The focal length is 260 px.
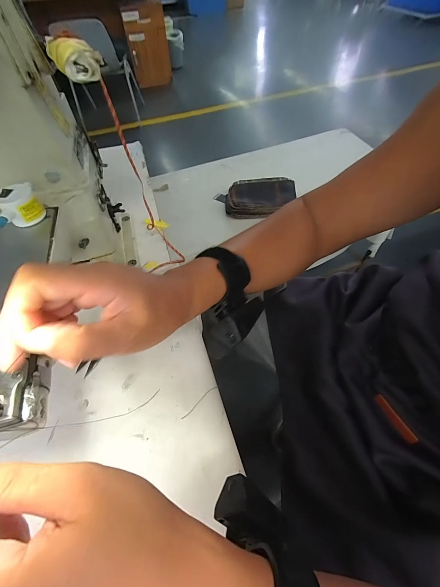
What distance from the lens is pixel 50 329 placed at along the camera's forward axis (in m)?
0.16

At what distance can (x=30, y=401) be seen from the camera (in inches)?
7.66

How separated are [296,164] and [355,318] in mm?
916

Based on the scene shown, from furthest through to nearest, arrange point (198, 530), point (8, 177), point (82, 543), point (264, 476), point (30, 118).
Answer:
point (264, 476) → point (8, 177) → point (30, 118) → point (198, 530) → point (82, 543)

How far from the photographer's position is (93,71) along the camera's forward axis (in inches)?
10.18

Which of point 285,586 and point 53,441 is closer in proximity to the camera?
point 285,586

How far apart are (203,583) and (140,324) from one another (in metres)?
0.14

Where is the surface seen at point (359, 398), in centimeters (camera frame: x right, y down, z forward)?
(20.9, 15.7, 39.6)

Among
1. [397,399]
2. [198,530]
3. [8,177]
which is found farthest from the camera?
[397,399]

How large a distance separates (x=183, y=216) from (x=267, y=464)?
0.86 metres

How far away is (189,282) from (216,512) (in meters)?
0.19

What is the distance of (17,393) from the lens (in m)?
0.19

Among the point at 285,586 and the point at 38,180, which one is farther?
the point at 38,180

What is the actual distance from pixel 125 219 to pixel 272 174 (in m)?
0.84

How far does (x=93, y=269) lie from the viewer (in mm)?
176

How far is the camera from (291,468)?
411 millimetres

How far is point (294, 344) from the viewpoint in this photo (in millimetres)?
500

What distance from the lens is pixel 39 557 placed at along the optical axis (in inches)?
4.58

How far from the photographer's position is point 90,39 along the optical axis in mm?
1786

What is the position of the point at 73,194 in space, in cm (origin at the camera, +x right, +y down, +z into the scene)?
(-18.2, -12.3, 32.9)

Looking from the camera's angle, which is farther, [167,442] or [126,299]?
[167,442]

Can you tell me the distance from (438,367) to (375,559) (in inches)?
9.43

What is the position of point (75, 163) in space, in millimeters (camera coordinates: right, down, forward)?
(-180, -162, 329)
